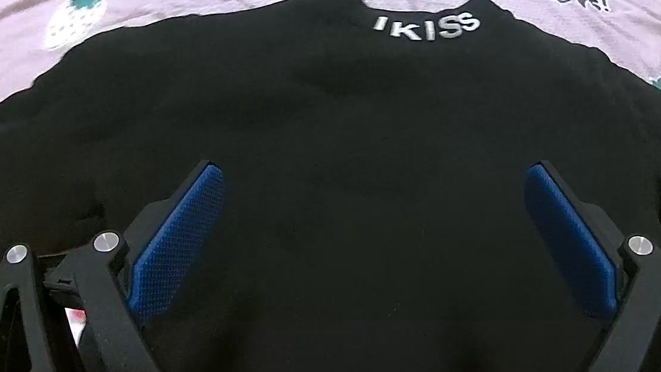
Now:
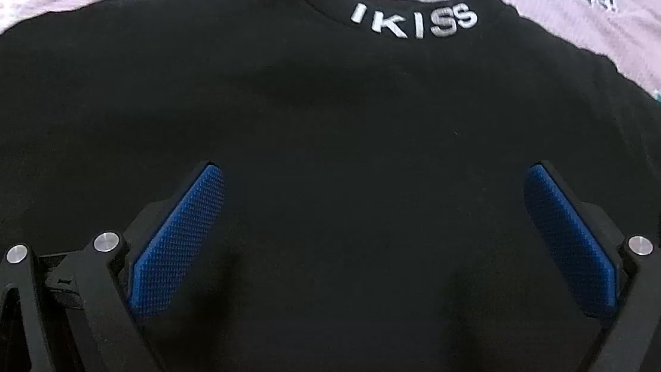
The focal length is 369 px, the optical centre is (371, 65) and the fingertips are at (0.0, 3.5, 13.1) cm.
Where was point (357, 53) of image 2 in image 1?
[376, 57]
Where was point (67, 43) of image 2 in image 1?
[136, 52]
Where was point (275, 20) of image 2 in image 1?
[314, 30]
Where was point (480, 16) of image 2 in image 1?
[482, 21]
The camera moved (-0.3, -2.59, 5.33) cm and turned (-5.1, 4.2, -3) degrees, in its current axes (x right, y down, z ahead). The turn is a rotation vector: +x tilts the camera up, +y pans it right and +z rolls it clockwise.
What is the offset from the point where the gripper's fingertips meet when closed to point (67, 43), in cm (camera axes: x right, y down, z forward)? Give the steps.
Same point in image 1: (136, 52)
Lens distortion: large, but it mostly cancels out here
Without the rotation = (136, 52) rotated by (5.1, -4.2, 3) degrees = (96, 4)
Shift in y = 4 − 43 = -39 px
Pixels from centre = 4 − 65 = -61 px
Depth = (focal length × move down − pixels from centre × move ahead) / shift = (369 × (-2.59) − (-61) × 5.33) / (-39) = (-955.71 − (-325.13)) / (-39) = -630.58 / (-39) = 16.2 cm
Right of the camera ≈ -17.9 cm
Down from the camera ≈ -1.3 cm
Offset = (right, down, depth) − fingertips = (-17.9, -1.3, 16.2) − (0.0, 3.5, 13.1) = (-17.9, -4.8, 3.1) cm
Would closing now pinch that exact spot? no
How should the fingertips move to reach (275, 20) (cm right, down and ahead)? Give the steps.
Same point in image 1: (314, 30)
Lens distortion: small
Without the rotation = (314, 30) rotated by (5.1, -4.2, 3) degrees = (288, -8)
Shift in y = -8 − 20 = -28 px
Pixels from centre = -8 − 65 = -73 px
Depth = (focal length × move down − pixels from centre × move ahead) / shift = (369 × (-2.59) − (-73) × 5.33) / (-28) = (-955.71 − (-389.09)) / (-28) = -566.62 / (-28) = 20.2 cm
Right of the camera = (x − centre x) × depth / focal length = (275 − 371) × 20.2 / 369 = -5.3 cm
Down from the camera = (y − centre y) × depth / focal length = (20 − 65) × 20.2 / 369 = -2.5 cm
Offset = (right, down, depth) − fingertips = (-5.3, -2.5, 20.2) − (0.0, 3.5, 13.1) = (-5.3, -6.0, 7.1) cm
Would closing now pinch that exact spot? no
